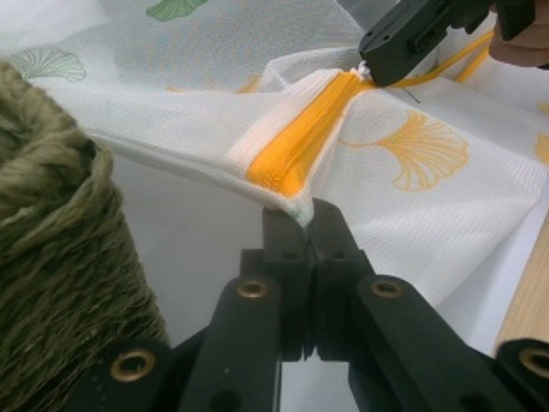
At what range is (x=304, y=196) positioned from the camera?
0.354 feet

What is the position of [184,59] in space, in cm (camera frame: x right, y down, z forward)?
(-5.6, -9.0, 22.7)

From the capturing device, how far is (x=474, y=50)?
29.0 centimetres

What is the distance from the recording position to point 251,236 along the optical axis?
0.193 meters

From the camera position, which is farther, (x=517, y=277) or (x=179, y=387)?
(x=517, y=277)

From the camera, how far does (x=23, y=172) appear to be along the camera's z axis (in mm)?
47

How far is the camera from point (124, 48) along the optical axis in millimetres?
225

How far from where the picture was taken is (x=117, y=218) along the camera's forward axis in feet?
0.216

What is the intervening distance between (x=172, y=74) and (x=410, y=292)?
20.0 centimetres

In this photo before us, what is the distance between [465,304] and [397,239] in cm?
5.2

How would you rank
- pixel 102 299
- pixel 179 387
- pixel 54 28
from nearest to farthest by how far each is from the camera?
pixel 179 387 < pixel 102 299 < pixel 54 28

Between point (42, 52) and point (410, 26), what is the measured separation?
0.683 feet

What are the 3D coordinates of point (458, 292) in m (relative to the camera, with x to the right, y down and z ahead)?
(0.096, 0.045, 0.197)

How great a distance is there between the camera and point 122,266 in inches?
3.12

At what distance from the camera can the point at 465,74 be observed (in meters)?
0.293

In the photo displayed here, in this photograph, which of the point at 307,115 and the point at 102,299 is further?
the point at 307,115

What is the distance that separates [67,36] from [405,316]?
254mm
